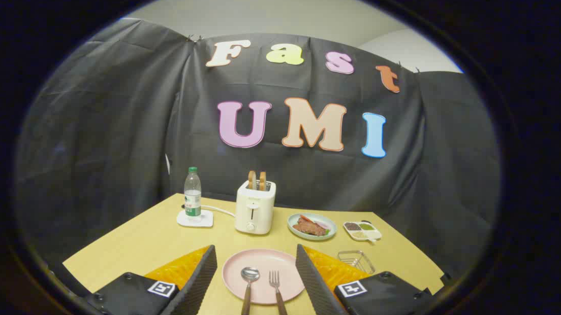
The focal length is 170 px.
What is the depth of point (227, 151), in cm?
90.0
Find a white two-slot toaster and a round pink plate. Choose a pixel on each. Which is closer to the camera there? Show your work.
White two-slot toaster: at (254, 200), depth ~ 50.8 cm
Round pink plate: at (263, 258), depth ~ 40.7 cm
Depths: 40.7 < 50.8
Closer: round pink plate
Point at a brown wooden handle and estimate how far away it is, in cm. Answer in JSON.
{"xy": [279, 298], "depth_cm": 25.1}
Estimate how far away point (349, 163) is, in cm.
85.2
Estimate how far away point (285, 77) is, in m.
0.750
